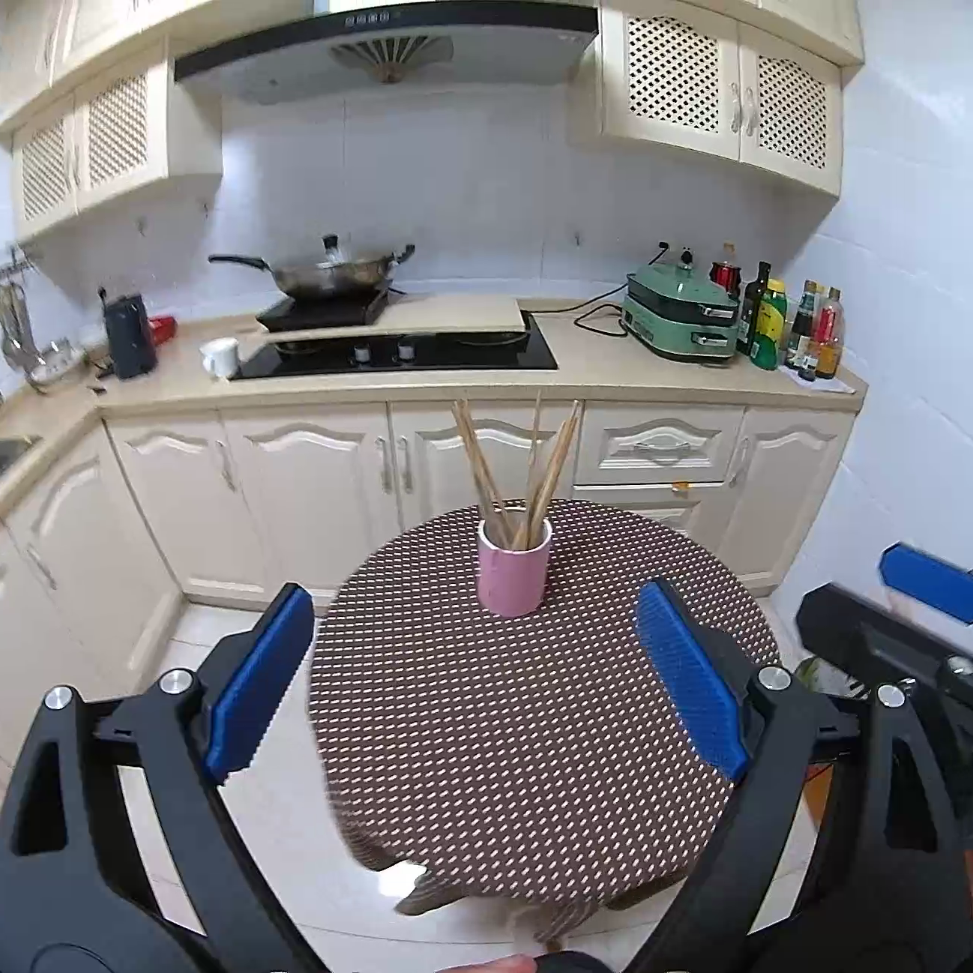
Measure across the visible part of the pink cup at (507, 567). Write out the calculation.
True span ≈ 7.5 cm
Edges: (479, 567), (547, 568)
Span in the image = √((547 − 479)² + (568 − 567)²) = 68 px
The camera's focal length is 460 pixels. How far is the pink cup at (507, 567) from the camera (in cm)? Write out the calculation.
Depth = focal length × true span ÷ span in the image = 460 × 7.5 ÷ 68 = 50.7 cm
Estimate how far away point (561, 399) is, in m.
0.91
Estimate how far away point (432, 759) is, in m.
0.37
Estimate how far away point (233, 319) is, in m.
1.34
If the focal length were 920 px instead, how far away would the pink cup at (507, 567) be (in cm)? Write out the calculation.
Depth = focal length × true span ÷ span in the image = 920 × 7.5 ÷ 68 = 101.5 cm
